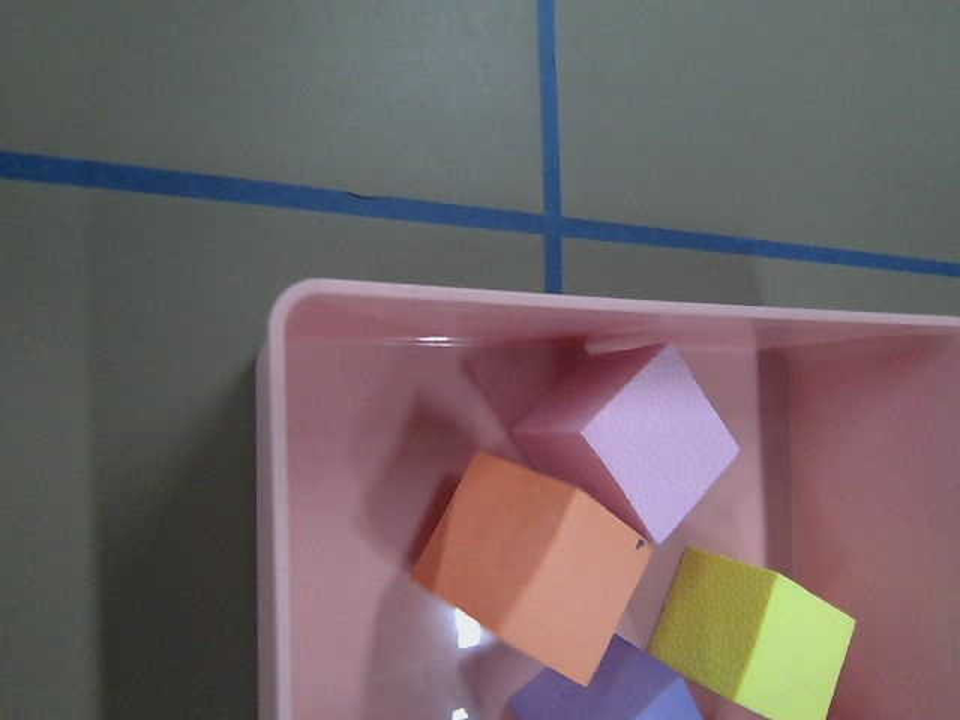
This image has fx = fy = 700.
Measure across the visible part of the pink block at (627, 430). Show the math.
Actual size ≈ 8.3 cm
Edges: (572, 373), (696, 501)
Size in pixels = √((696 - 572)² + (501 - 373)²) = 178 px
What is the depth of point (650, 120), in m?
0.379
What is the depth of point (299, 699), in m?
0.290
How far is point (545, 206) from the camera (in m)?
0.350
